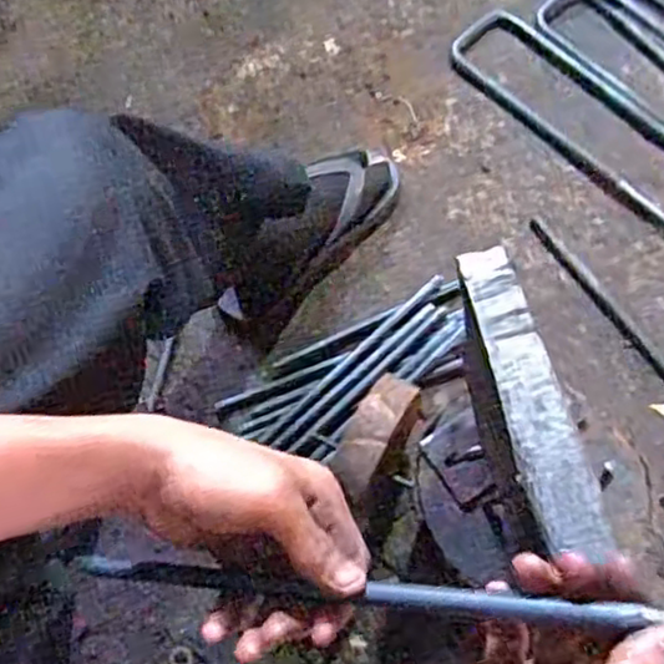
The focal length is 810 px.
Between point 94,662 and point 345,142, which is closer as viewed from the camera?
point 94,662

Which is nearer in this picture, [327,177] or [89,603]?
[89,603]

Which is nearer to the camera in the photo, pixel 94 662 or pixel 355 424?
pixel 355 424

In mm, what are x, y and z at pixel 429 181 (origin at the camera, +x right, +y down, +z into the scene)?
(121, -188, 1026)

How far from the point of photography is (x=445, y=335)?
3.013ft

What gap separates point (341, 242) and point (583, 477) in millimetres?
500

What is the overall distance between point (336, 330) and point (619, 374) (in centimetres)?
32.9

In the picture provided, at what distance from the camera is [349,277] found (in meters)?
0.963

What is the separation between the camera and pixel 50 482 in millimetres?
369

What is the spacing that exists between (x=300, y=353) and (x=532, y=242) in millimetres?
315

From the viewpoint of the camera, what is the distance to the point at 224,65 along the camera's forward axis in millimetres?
1092

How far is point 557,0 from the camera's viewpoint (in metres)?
1.107

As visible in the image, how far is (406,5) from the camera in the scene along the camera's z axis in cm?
112.0

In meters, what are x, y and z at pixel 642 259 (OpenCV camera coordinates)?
(0.367, -0.085, 0.978)

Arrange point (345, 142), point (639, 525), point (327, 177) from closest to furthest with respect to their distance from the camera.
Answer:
point (639, 525), point (327, 177), point (345, 142)

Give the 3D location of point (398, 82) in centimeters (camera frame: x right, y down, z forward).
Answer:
(8.6, -32.8, 108.2)

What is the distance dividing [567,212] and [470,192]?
11.9 cm

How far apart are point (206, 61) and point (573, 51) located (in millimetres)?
487

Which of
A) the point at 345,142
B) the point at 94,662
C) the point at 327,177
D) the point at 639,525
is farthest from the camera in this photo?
the point at 345,142

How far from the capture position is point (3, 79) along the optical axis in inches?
41.79

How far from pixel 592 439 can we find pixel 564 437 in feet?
0.612

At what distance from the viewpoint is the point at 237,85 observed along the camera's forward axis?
1085 millimetres

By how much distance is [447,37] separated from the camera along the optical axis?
110.1cm
